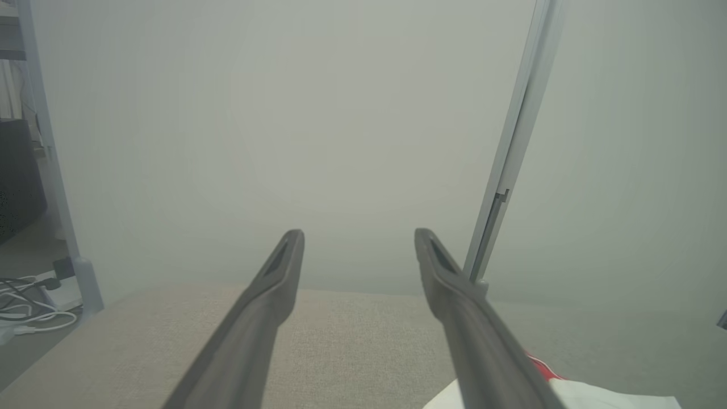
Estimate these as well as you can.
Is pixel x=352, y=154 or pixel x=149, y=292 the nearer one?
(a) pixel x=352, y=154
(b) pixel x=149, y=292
b

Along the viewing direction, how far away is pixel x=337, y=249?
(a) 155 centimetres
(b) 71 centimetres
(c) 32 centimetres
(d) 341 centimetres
b

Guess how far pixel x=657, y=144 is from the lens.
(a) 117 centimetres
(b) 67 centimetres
b

